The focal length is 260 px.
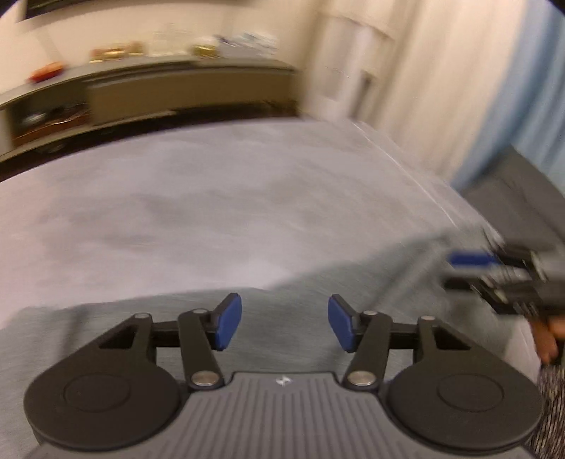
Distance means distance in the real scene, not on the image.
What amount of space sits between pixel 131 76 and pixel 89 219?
1069 mm

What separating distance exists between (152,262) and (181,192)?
0.12 metres

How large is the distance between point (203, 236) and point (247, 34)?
162.5cm

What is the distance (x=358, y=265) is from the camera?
0.30m

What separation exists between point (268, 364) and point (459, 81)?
5.656ft

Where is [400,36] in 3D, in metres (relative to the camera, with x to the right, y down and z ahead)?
(0.762, -1.331, 1.215)

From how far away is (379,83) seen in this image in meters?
1.53

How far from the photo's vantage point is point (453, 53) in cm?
102.5

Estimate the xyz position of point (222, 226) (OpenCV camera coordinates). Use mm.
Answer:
(-70, -16, 298)

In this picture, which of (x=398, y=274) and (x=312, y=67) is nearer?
(x=398, y=274)

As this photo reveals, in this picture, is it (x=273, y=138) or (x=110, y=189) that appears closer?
(x=110, y=189)

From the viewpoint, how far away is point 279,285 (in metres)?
0.26

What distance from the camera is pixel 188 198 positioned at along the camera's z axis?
0.32 metres

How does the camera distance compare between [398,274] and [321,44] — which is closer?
[398,274]

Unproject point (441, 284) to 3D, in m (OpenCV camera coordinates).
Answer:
(0.211, 0.057, 0.308)

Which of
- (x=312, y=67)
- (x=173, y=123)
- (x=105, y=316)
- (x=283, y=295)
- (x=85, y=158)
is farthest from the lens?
(x=312, y=67)

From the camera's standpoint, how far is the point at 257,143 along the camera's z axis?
45.4 cm

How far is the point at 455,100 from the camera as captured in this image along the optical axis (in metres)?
1.18

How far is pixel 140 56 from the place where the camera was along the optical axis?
3.346 ft

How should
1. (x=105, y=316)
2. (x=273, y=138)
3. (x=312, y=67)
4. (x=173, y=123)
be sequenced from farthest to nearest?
(x=312, y=67), (x=173, y=123), (x=273, y=138), (x=105, y=316)

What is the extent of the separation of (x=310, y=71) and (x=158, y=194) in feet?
5.64

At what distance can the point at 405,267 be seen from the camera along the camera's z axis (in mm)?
318

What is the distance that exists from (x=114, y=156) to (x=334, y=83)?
1602mm
